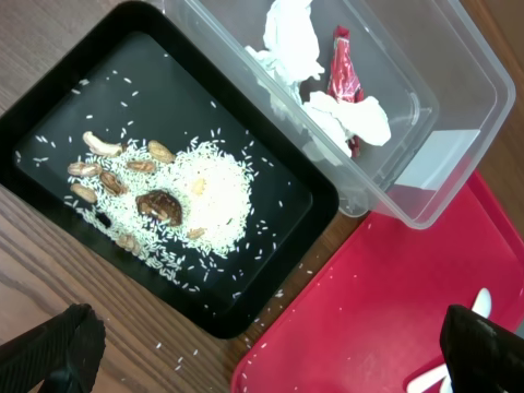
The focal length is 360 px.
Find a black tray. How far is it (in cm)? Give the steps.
Location: (188, 103)
Opposite edges: (50, 71), (278, 284)
Span in the image = √((278 − 50)² + (284 − 71)²) = 312 px
Actual span ≈ 27.2 cm
Distance = focal length × actual span ÷ span in the image = 360 × 27.2 ÷ 312 = 31.4 cm
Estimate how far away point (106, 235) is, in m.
0.322
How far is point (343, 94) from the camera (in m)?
0.369
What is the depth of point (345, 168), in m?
0.303
